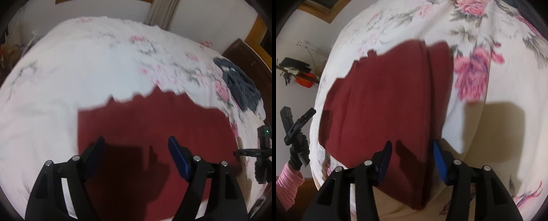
(1) Need the farther of the surface at <172, 46> and the surface at <127, 100> from the camera.
Solution: the surface at <172, 46>
(2) what is distance of the bed at pixel <85, 76> to the camera
No need to be exact. Spell it out.
Solution: twenty-eight centimetres
(3) As seen in the photo, which lies farther from the camera: the surface at <167, 51> or the surface at <71, 86>?
Solution: the surface at <167, 51>
(4) Of the surface at <154, 156> and the surface at <137, 200>, is the latter farther from the camera? Return a boolean.
Solution: false
(5) Could you estimate how far the surface at <200, 65> is from the camera? No need to be exact. Spell it out.
Solution: fifty-three centimetres
